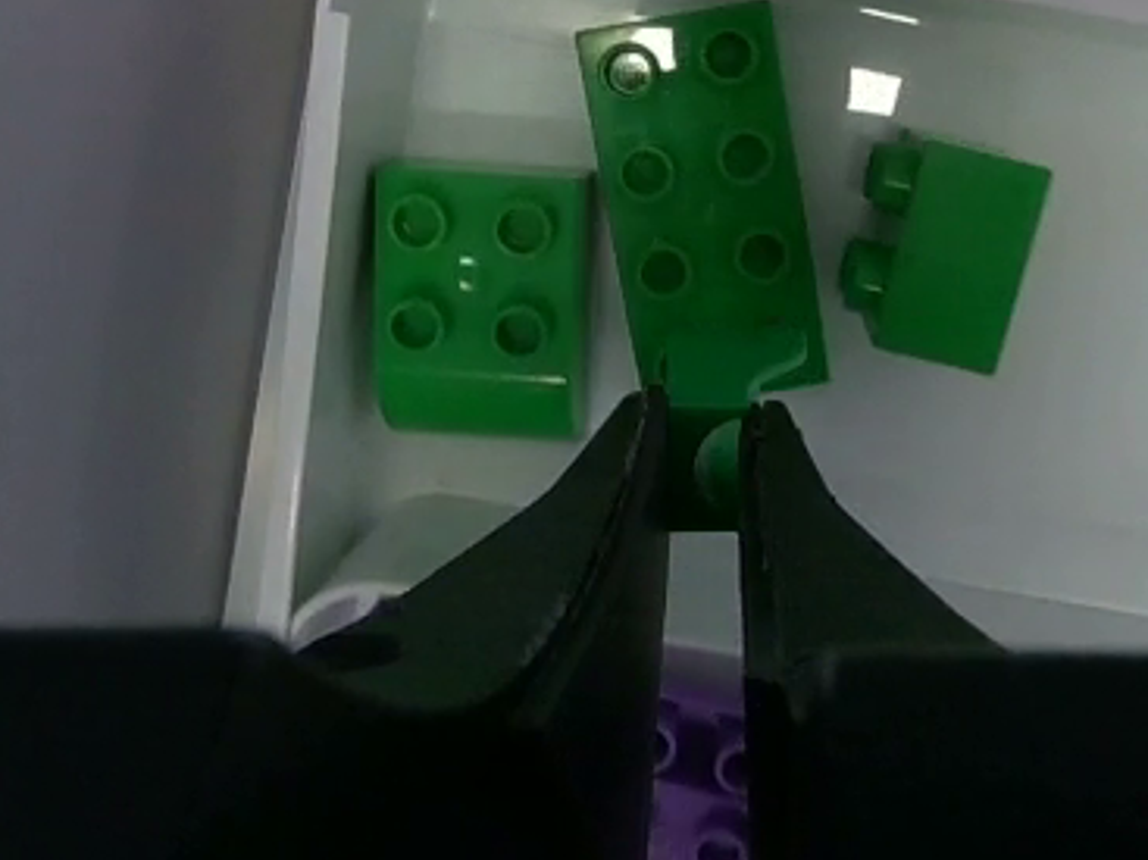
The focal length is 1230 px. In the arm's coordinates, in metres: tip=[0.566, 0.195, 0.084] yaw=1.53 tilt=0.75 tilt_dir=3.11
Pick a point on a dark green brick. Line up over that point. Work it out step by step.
Dark green brick: pixel (695, 220)
Going straight down, the gripper lands at: (723, 349)
Gap right in the image: about -0.005 m
Gap up in the image: about 0.020 m
Image right, in the arm's axes = (cos(yaw), sin(yaw)) = (cos(1.53), sin(1.53)) = (0.041, 0.999)
Image up, in the arm's axes = (-sin(yaw), cos(yaw)) = (-0.999, 0.041)
Move = gap right * image right + gap up * image up = -0.005 * (0.041, 0.999) + 0.020 * (-0.999, 0.041) = (-0.020, -0.004) m
New position = tip + move = (0.566, 0.195) + (-0.020, -0.004) = (0.546, 0.191) m
Distance to move = sqrt((-0.020)^2 + (-0.004)^2) = 0.02040 m
Lined up to begin with (within 0.02 m)? 0.02040 >= 0.02, so no
